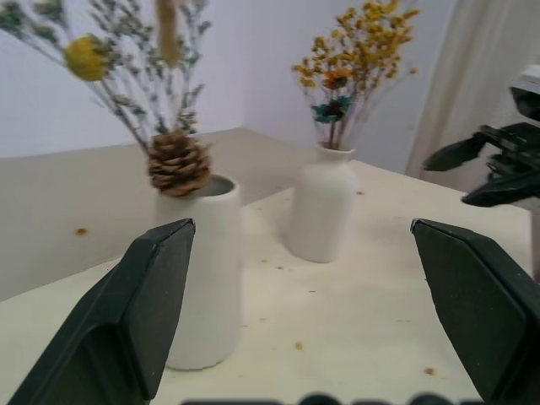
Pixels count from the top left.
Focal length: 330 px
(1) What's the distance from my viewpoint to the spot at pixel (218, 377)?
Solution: Around 9.8 inches.
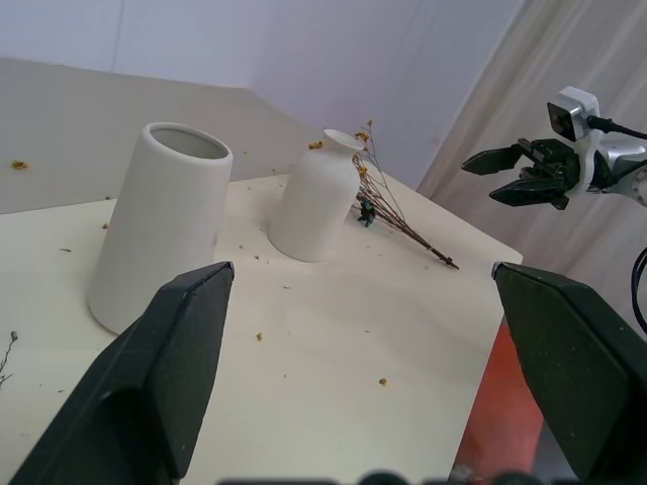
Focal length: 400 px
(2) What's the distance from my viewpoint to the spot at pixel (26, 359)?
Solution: Around 9.2 inches.
